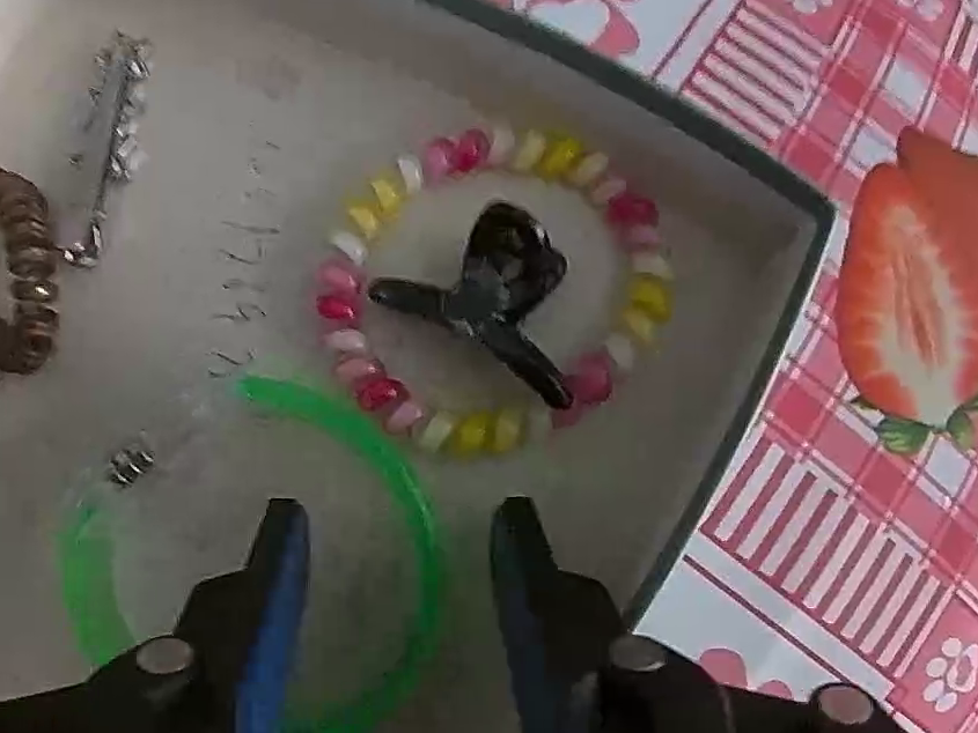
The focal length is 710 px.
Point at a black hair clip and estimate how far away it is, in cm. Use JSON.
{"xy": [514, 266], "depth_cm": 12.7}
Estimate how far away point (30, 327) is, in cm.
14.1
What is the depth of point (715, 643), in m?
0.127
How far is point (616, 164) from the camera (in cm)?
13.3
